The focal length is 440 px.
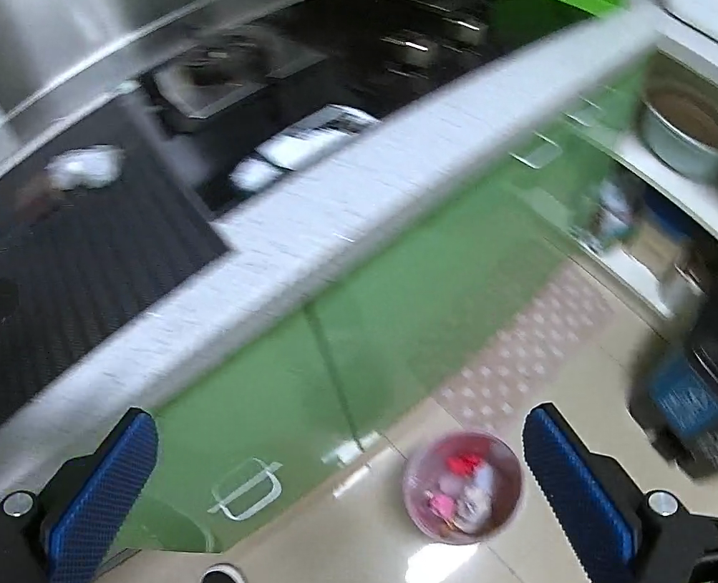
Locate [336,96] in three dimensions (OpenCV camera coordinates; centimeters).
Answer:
(-2.3, -21.6, 45.5)

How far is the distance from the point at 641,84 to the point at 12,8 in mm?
1109

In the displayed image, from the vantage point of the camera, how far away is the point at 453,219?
0.481 meters

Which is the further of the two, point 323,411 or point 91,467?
point 323,411

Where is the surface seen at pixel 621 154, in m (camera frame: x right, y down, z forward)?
(0.630, -0.322, 0.882)

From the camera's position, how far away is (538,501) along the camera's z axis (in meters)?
0.891

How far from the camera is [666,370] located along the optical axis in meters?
0.798

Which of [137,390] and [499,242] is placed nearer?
[137,390]

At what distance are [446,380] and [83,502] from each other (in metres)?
1.051

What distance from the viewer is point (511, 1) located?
607mm

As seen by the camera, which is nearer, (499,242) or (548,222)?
(499,242)

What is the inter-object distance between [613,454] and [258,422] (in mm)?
912

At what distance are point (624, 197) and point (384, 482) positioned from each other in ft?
3.111

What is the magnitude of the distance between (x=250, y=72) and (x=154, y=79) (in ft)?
0.572

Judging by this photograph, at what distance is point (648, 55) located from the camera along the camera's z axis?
59.2 centimetres

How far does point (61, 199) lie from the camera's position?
417 mm

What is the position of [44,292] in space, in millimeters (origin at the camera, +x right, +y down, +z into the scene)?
(-306, 1, 351)

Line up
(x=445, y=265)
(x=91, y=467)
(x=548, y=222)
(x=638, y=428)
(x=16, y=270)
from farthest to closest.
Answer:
(x=638, y=428) > (x=548, y=222) > (x=445, y=265) > (x=16, y=270) > (x=91, y=467)

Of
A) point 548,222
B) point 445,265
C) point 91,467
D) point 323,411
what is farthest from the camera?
point 548,222

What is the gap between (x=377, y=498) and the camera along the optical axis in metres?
0.939

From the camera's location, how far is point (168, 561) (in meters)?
0.878

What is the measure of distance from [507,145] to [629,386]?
0.912 m

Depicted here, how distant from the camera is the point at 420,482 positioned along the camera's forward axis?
78.4 cm
